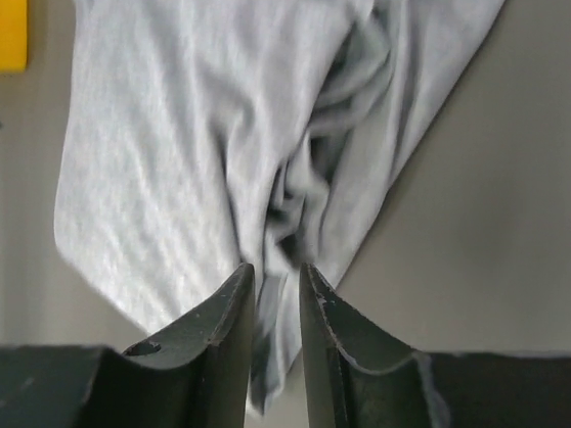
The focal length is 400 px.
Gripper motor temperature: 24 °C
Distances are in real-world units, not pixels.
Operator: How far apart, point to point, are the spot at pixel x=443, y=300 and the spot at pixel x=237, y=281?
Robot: About 11.3 centimetres
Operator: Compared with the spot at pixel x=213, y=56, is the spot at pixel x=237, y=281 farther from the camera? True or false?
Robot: False
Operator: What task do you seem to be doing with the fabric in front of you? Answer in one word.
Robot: Folding
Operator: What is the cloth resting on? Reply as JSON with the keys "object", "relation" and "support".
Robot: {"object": "cloth", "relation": "on", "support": "flat grey surface"}
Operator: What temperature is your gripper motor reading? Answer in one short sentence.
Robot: My gripper motor is reading 24 °C.
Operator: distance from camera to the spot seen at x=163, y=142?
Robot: About 23.0 centimetres
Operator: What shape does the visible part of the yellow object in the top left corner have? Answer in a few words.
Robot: Rectangular with a rounded corner
